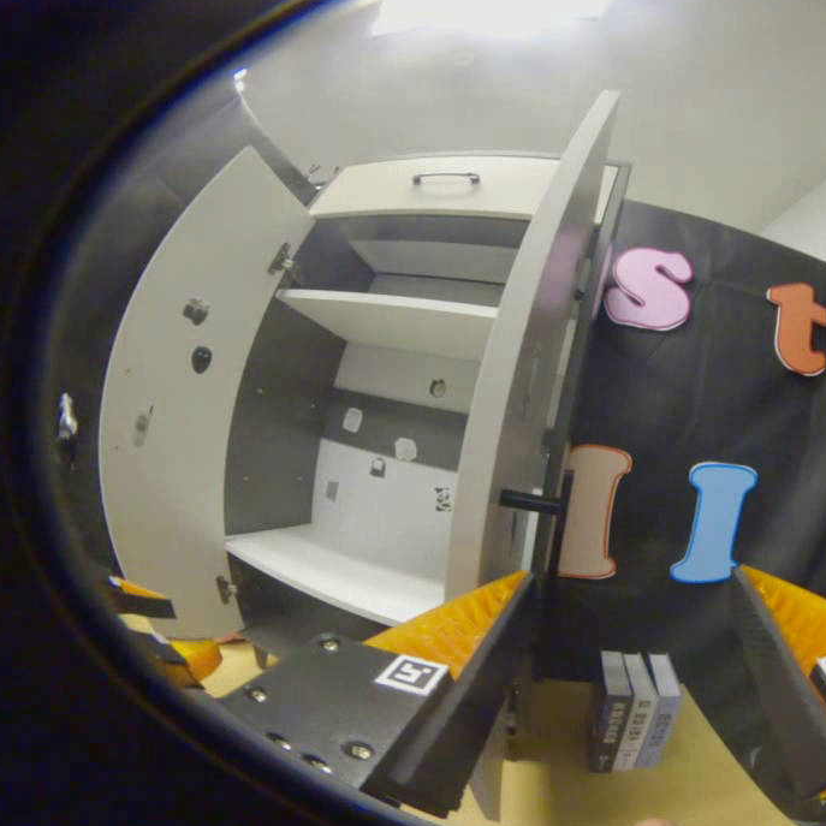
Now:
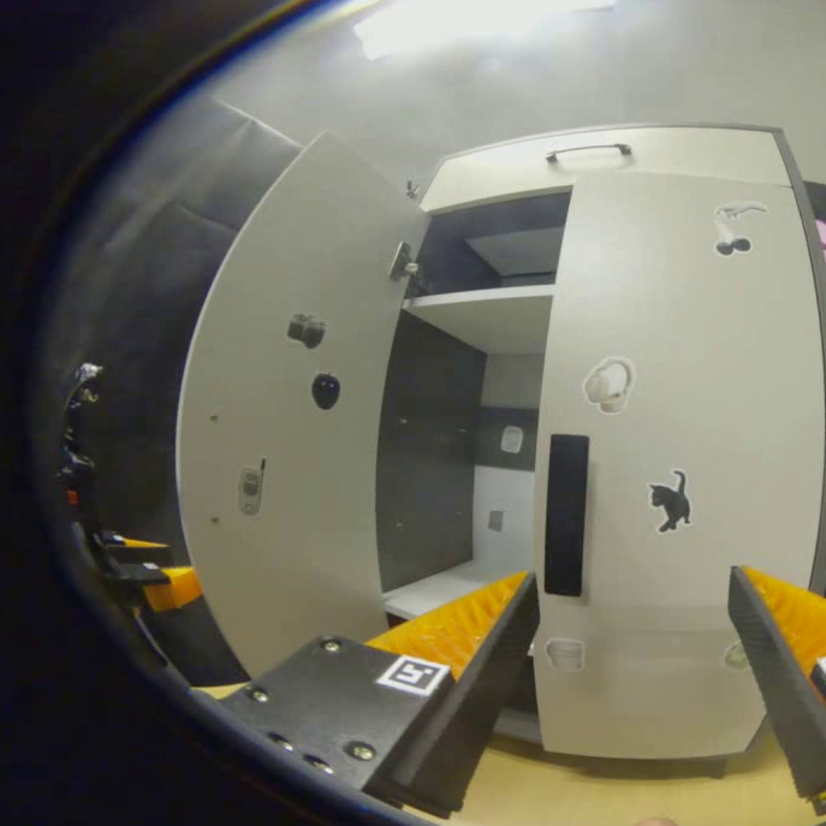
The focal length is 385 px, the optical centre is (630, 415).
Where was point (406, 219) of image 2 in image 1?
[293, 221]
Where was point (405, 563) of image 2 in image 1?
[247, 514]
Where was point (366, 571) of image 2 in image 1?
[213, 514]
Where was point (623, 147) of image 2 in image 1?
[473, 176]
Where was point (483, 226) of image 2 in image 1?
[354, 233]
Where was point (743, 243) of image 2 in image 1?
hidden
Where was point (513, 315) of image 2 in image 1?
[354, 314]
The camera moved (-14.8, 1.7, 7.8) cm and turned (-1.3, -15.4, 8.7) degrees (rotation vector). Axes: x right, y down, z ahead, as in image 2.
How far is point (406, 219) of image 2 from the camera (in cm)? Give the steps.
Same point in image 1: (293, 221)
Lens distortion: too large to triangulate
Depth by eye ≈ 34.6 cm
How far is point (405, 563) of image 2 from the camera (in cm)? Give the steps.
Same point in image 1: (247, 514)
Lens distortion: too large to triangulate
Depth by eye ≈ 42.9 cm
